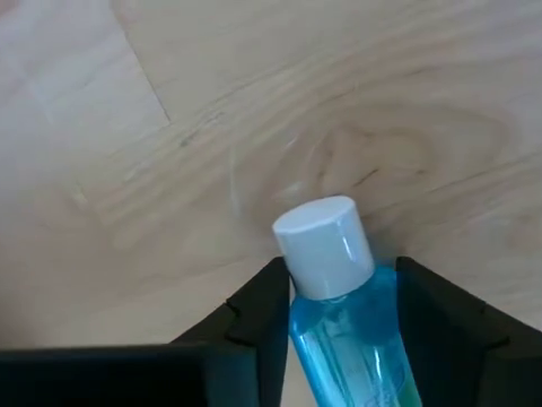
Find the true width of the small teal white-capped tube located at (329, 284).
0.9 in

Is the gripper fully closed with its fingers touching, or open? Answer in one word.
Open

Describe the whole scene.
A small translucent blue bottle with a white cap is between the two black fingers of a gripper. Behind it is a pale wooden surface with visible grain and a thin seam. The picture is slightly blurry, and nothing else is lying on the wood in view.

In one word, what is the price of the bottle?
Unknown

